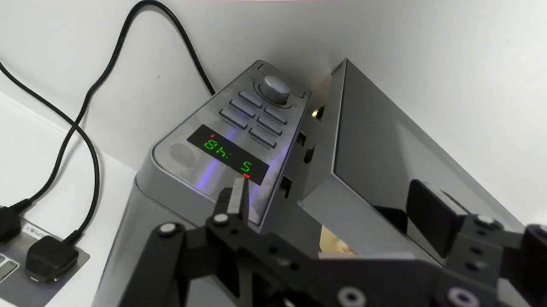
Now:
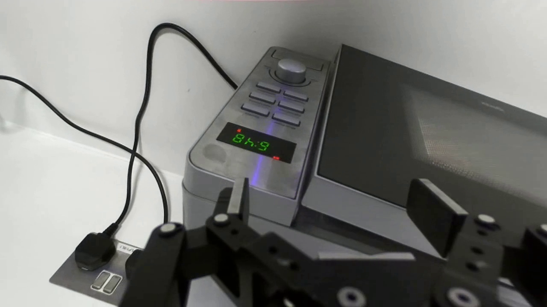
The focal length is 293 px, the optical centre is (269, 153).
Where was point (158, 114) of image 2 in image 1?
[116, 91]
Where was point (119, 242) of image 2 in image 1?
[27, 222]
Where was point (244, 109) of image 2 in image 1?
[222, 115]
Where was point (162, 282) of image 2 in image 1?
on the gripper
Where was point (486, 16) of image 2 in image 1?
[455, 92]
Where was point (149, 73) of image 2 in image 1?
[119, 46]
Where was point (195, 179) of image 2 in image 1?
[153, 178]
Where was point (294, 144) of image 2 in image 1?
[266, 165]
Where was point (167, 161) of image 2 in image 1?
[110, 143]
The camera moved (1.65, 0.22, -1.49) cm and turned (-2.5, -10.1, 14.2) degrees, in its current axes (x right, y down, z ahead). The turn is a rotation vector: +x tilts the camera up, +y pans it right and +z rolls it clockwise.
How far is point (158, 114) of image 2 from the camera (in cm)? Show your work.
Match in image 1: (116, 91)
Lens distortion: small
Without the rotation = (116, 91) rotated by (2.5, 10.1, -14.2) degrees = (165, 114)
Disparity in x = 165 - 158 = 7 px, too small to triangulate
Depth ≈ 50.2 cm
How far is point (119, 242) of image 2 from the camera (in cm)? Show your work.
Match in image 1: (27, 222)
Lens distortion: small
Without the rotation = (27, 222) rotated by (2.5, 10.1, -14.2) degrees = (124, 246)
Disparity in x = 124 - 119 = 5 px, too small to triangulate
Depth ≈ 47.1 cm
